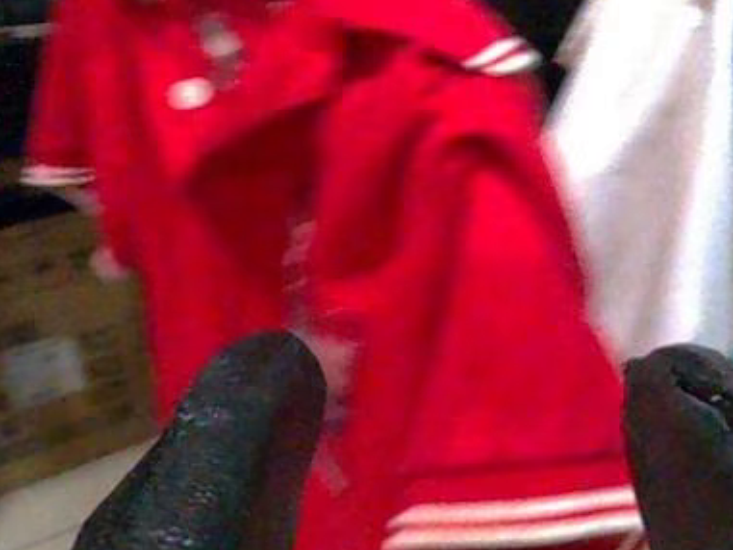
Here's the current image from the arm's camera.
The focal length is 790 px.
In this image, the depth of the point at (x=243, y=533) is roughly 6.5 cm.
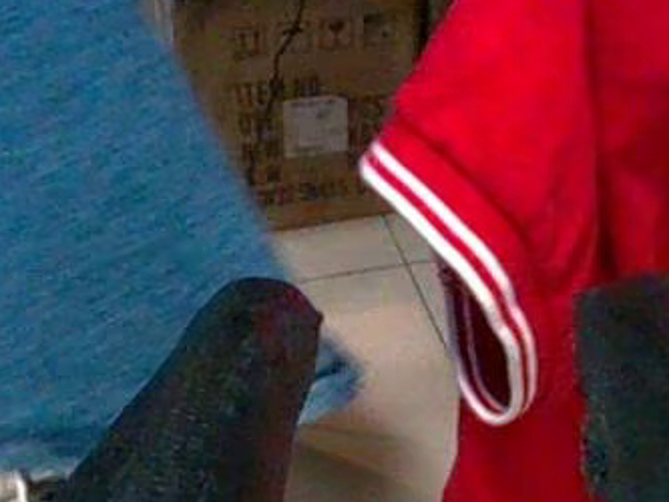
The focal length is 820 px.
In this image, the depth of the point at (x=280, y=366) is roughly 8.6 cm.
